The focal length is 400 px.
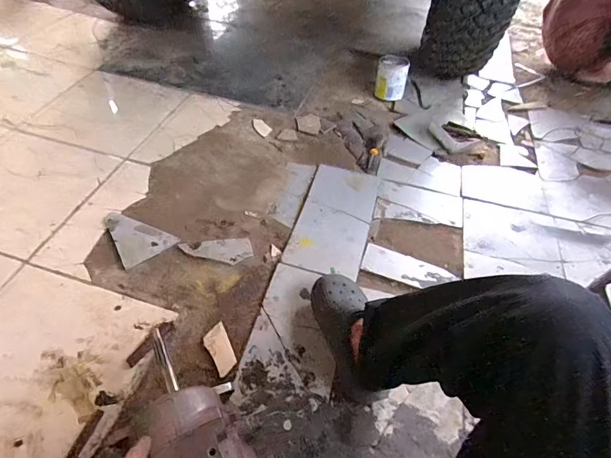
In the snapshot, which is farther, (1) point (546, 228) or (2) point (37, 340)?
(1) point (546, 228)

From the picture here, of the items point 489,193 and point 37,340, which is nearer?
point 37,340

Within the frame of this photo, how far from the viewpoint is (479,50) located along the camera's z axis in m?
1.38

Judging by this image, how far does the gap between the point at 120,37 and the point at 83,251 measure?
1.15 meters

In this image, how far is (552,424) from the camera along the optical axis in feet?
1.27

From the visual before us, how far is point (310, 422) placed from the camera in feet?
2.41

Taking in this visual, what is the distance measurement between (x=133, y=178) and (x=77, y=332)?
0.46m

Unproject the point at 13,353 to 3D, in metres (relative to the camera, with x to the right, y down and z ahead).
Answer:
(-0.581, 0.248, 0.793)

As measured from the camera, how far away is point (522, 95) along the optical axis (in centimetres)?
164.8

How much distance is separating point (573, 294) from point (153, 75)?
154.1 cm

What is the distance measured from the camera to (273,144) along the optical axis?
1.28 m

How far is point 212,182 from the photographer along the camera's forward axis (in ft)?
3.75

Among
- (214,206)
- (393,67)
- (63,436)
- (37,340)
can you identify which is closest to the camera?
(63,436)

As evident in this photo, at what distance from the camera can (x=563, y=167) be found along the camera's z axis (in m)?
1.27

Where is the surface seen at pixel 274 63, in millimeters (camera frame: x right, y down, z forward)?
(-124, -660, 1593)

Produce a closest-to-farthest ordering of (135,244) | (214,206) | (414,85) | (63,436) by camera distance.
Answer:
1. (63,436)
2. (135,244)
3. (214,206)
4. (414,85)

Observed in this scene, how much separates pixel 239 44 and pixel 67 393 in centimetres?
146.5

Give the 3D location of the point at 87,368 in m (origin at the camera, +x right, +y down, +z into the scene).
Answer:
(-0.427, 0.272, 0.778)

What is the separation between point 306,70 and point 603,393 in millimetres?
1483

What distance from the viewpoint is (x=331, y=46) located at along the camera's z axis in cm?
170.8

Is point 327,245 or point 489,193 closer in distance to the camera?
point 327,245

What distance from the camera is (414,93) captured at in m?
1.51

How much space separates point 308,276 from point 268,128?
23.87 inches
